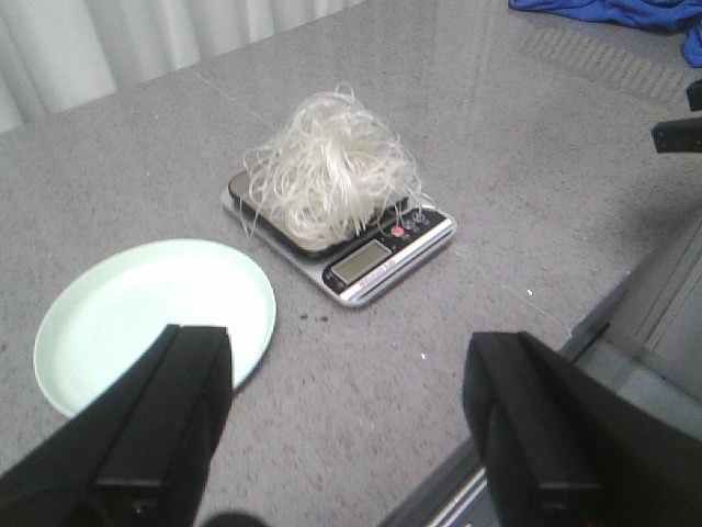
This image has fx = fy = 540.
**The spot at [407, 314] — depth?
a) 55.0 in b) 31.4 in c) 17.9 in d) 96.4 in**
c)

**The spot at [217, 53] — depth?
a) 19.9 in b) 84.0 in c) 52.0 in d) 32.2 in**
d)

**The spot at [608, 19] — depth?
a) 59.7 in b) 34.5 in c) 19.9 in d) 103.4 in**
b)

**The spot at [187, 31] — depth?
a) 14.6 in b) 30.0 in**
b)

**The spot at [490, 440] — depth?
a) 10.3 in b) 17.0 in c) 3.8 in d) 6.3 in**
c)

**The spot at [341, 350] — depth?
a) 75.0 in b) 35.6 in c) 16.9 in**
c)

